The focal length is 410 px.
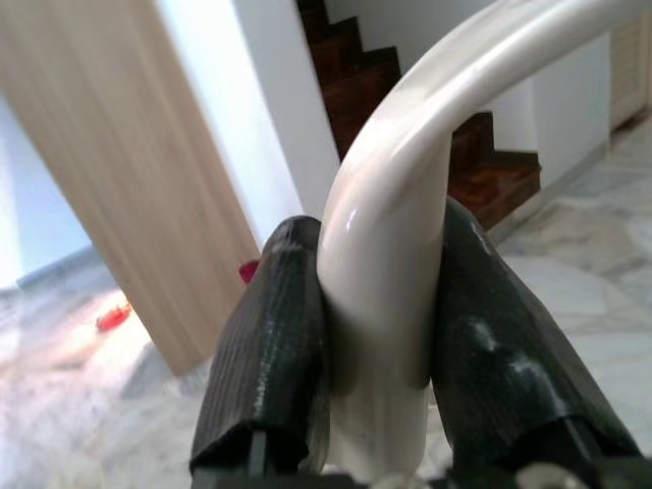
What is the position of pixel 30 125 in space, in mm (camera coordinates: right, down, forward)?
(-691, -258, 961)

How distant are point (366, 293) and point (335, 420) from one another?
30mm

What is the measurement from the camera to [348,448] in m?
0.082

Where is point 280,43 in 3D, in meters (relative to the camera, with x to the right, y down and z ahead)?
(-0.096, -0.408, 0.869)

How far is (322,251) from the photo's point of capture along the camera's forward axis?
6.7cm

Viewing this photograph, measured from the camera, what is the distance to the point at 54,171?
100.6 cm

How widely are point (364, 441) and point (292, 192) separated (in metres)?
0.890

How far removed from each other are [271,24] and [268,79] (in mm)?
110

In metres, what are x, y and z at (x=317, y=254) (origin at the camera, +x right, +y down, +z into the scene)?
(-0.001, 0.003, 0.071)

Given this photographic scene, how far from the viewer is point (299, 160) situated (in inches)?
36.69

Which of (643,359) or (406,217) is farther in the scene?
(643,359)

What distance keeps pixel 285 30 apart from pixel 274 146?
9.51 inches

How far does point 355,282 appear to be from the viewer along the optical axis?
0.210ft

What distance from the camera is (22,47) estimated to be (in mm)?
928

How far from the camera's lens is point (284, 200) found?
1005 mm

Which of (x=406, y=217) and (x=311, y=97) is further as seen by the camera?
(x=311, y=97)

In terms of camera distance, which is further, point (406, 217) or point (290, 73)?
point (290, 73)

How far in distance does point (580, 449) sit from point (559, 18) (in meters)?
0.075

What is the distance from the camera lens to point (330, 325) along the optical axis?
7.0cm

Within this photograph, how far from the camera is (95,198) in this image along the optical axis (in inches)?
42.05
